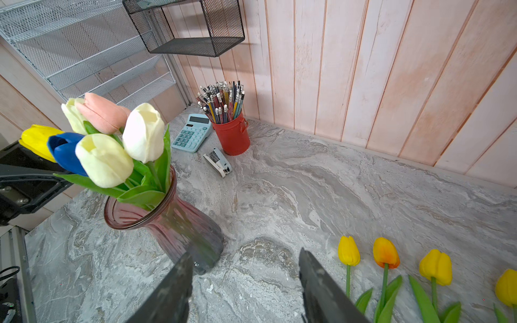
> From the viewpoint of someone looking back toward the camera, is the blue tulip at (62, 146) left of the yellow flower at (435, 264)?
A. yes B. no
B
> To slide the blue tulip at (62, 146) toward the yellow flower at (435, 264), which way should I push it, left or right, from the camera's view?
A. left B. right
B
> With only the camera's flash lighting them and equally reflective surfaces, which should I tell someone will look dimmer, the blue tulip at (62, 146) or the yellow flower at (435, 264)?
A. the yellow flower B. the blue tulip
A
> Someone ordered these by distance from the lens, farthest first: the blue tulip at (62, 146), then the yellow flower at (435, 264). Is that wrong or correct?
A. wrong B. correct
A
